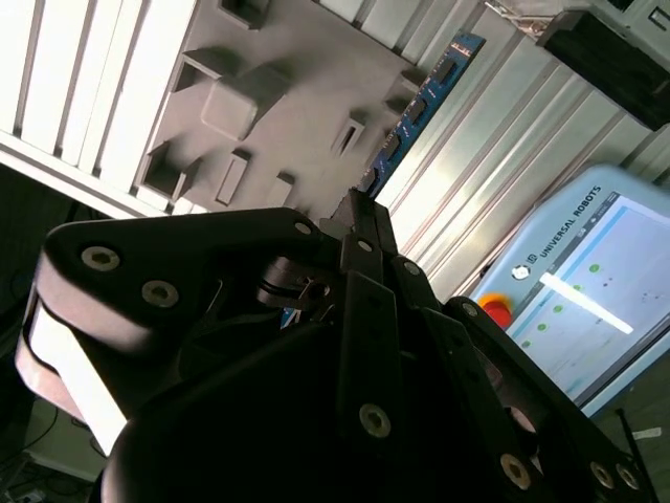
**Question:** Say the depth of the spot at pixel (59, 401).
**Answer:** It's about 3 in away.

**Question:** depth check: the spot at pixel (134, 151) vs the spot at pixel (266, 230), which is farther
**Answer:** I'd go with the spot at pixel (134, 151).

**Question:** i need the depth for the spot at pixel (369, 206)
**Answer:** I'd estimate 6 in.

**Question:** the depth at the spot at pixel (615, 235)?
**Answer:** Around 15 in.

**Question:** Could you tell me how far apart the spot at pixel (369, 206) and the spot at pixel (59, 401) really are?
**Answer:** That's roughly 4 in.

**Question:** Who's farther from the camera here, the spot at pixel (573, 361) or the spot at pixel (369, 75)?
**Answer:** The spot at pixel (573, 361) is deeper.

